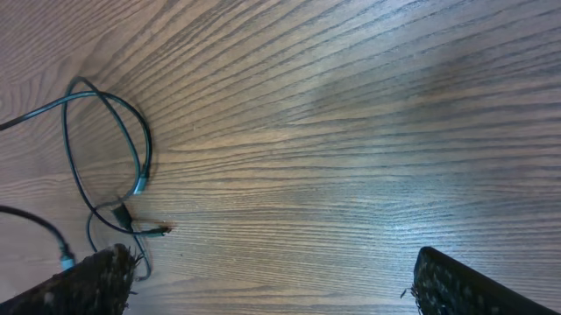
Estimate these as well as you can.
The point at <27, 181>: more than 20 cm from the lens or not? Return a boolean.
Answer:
True
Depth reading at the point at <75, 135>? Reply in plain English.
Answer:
The depth is 35.0 cm.
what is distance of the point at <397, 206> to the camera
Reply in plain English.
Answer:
20.5 cm from the camera.
